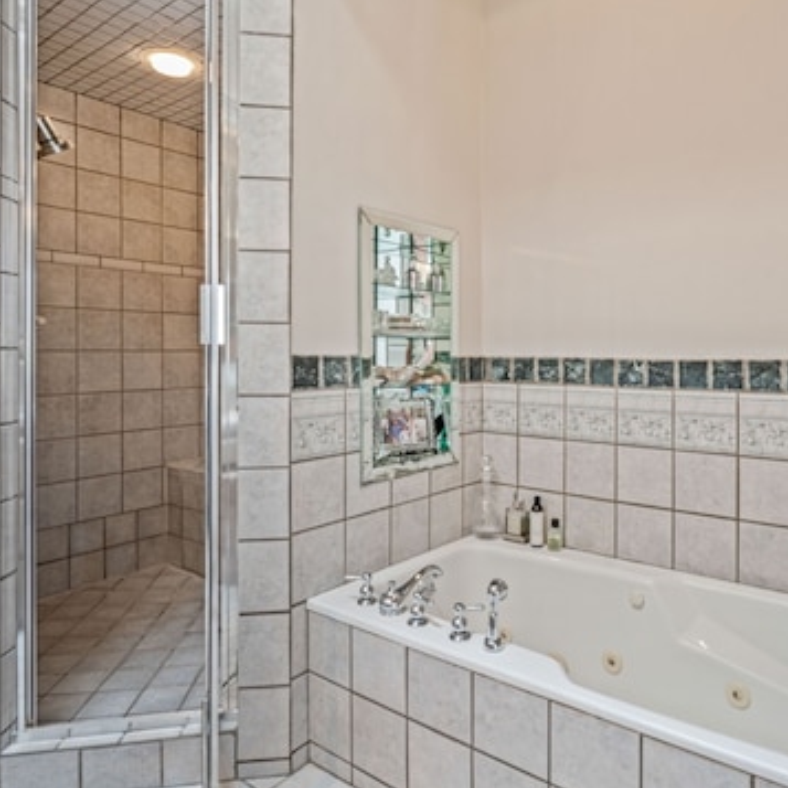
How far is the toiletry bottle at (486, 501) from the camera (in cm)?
237.3
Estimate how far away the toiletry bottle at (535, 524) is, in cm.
222.9
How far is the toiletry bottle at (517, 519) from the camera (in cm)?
231.2
